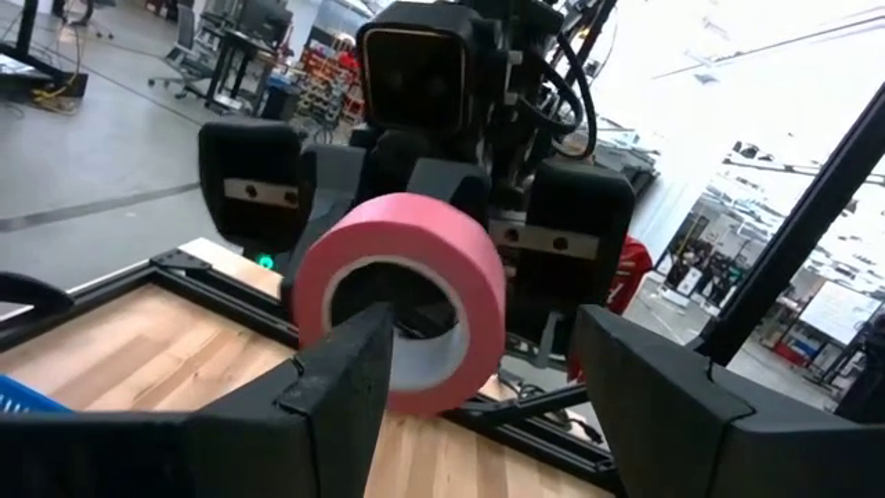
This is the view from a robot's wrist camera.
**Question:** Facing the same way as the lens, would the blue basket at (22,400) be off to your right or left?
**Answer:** left

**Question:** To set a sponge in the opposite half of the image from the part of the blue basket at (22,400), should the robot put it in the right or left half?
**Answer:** right

